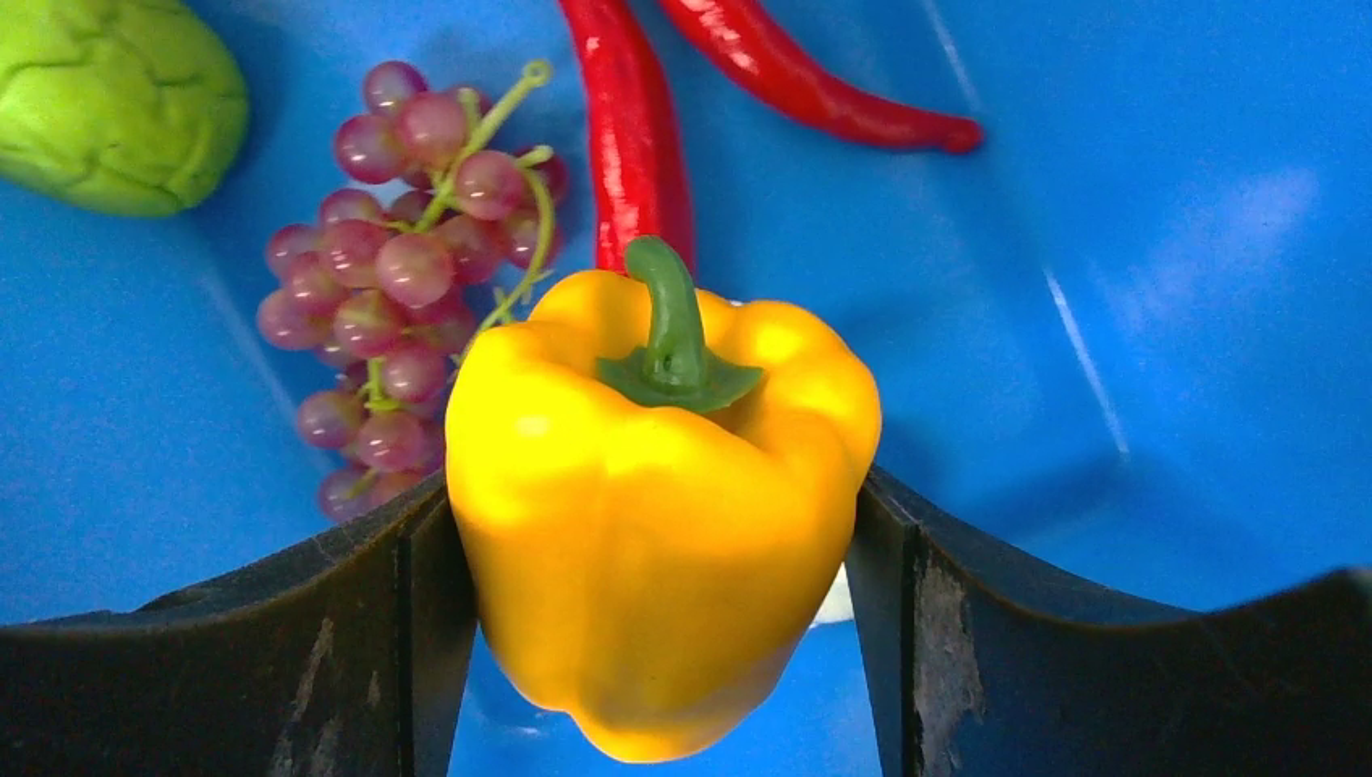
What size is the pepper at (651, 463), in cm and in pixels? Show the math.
Actual size ~ 7.8 cm
Edge pixels: (533, 701), (732, 303)
Size in the image = sqrt((732 - 533)**2 + (701 - 303)**2) = 445 px
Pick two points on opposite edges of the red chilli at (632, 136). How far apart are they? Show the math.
Actual size ~ 2.4 cm
Edge pixels: (591, 142), (678, 130)
Size in the image = sqrt((678 - 591)**2 + (142 - 130)**2) = 88 px
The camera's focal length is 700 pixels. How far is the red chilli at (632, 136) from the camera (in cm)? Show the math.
Depth = focal length * actual size / size in the image = 700 * 2.4 / 88 = 19.1 cm
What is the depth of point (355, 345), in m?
0.196
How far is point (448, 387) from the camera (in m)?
0.212
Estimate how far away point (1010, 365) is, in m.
0.211
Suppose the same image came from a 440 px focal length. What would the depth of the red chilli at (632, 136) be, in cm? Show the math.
Depth = focal length * actual size / size in the image = 440 * 2.4 / 88 = 12.0 cm
